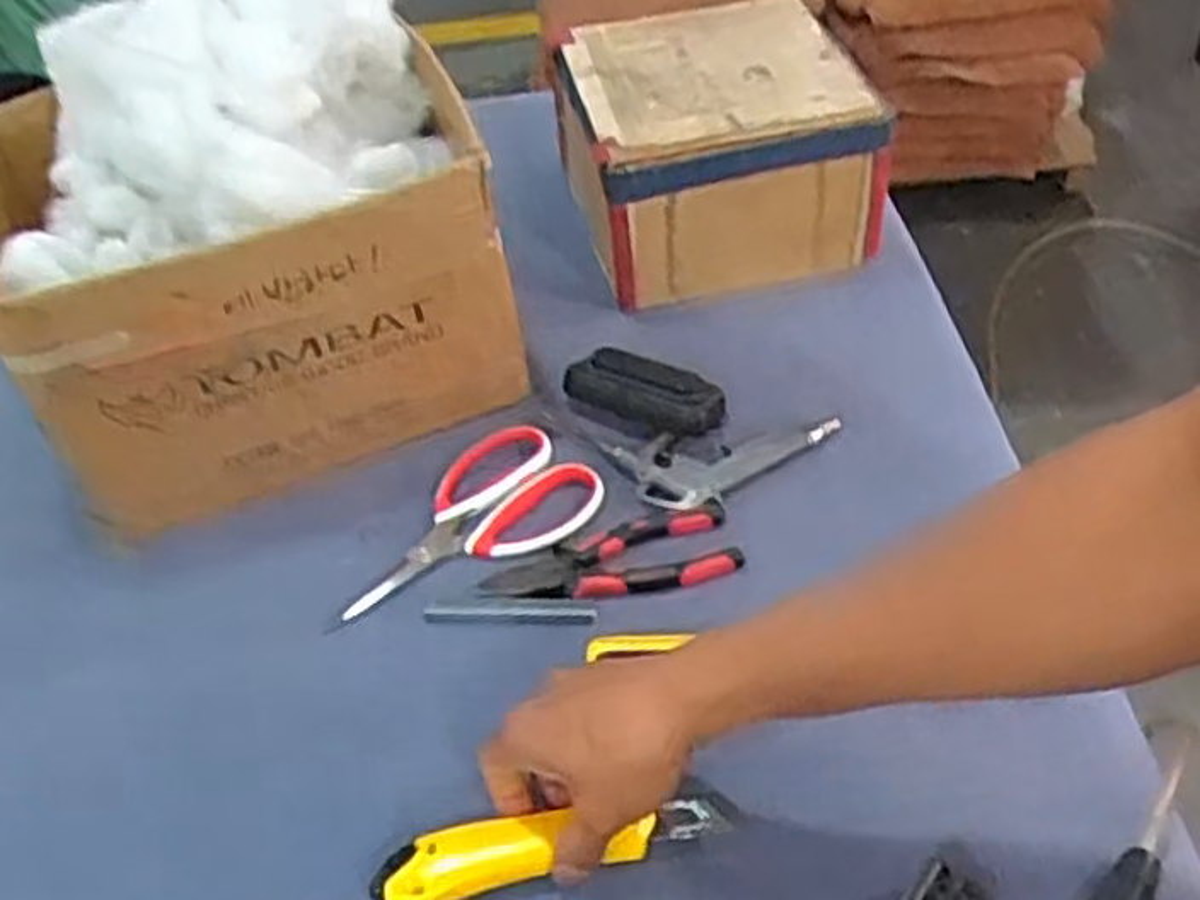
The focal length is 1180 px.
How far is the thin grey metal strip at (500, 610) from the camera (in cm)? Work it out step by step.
Opposite edges: (423, 609), (597, 613)
Real size across the view ≈ 10.2 cm
Size in pixels = sqrt((597 - 423)^2 + (613 - 609)^2) = 174 px
Depth = focal length * real size / size in pixels = 1180 * 10.2 / 174 = 69.2 cm
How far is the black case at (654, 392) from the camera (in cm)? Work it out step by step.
Opposite edges: (565, 368), (725, 421)
Real size across the view ≈ 11.2 cm
Size in pixels = sqrt((725 - 565)^2 + (421 - 368)^2) = 169 px
Depth = focal length * real size / size in pixels = 1180 * 11.2 / 169 = 78.2 cm
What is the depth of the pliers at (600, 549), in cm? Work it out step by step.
Opposite edges: (478, 585), (722, 525)
Real size across the view ≈ 15.1 cm
Size in pixels = sqrt((722 - 478)^2 + (585 - 525)^2) = 251 px
Depth = focal length * real size / size in pixels = 1180 * 15.1 / 251 = 71.0 cm
